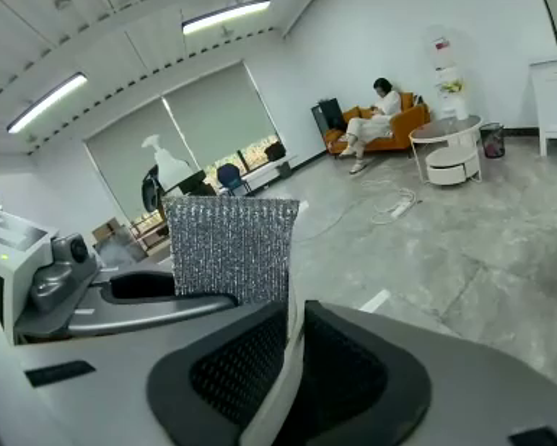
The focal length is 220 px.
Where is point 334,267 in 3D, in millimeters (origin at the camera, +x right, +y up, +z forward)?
(367, -303, 1430)

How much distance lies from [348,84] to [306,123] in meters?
1.301

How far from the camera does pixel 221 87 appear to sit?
11.844 feet

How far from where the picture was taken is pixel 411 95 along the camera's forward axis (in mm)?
2239

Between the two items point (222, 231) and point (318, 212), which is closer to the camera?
point (222, 231)

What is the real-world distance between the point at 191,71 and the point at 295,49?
2.088 m

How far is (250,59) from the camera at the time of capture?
352.9 centimetres

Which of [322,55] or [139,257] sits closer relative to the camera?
[322,55]

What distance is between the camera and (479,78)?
1.408m

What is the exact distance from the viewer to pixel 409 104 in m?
2.307

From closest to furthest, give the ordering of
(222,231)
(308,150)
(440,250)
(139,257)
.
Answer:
(222,231) < (440,250) < (139,257) < (308,150)

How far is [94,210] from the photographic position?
11.423 ft

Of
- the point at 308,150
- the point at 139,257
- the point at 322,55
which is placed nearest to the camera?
the point at 322,55

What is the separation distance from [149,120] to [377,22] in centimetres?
398.8

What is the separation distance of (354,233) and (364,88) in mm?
2591

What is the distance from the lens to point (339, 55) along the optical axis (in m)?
2.806

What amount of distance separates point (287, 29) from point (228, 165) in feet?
9.601

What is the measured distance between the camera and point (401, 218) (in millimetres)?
1480

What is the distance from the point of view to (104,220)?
3.590m

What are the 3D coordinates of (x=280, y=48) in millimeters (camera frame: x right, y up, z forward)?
(-5, 3519, 3601)

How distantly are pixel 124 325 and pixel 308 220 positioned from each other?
213.9 centimetres

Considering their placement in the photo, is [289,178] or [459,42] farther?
[289,178]

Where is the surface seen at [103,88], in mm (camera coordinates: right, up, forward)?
(-2903, 2060, 2629)
